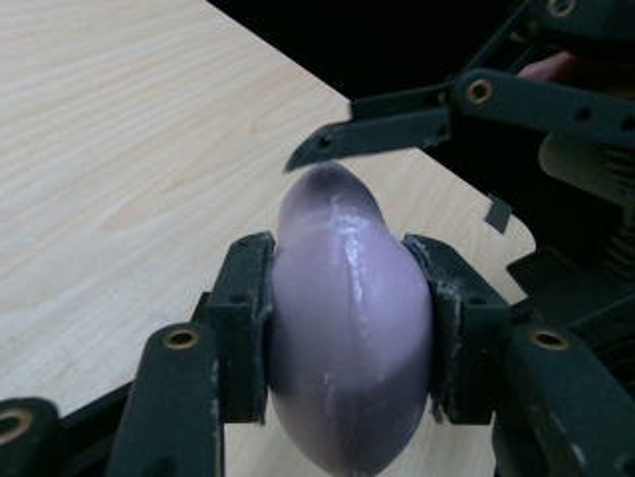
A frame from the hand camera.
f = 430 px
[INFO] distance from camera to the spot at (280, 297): 8 centimetres.
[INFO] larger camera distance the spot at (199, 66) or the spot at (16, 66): The spot at (199, 66).
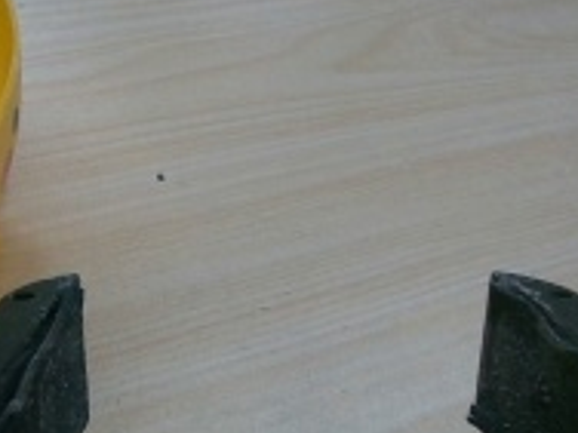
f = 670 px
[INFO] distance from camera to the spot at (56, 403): 8 centimetres.
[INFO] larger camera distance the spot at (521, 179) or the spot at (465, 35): The spot at (465, 35).
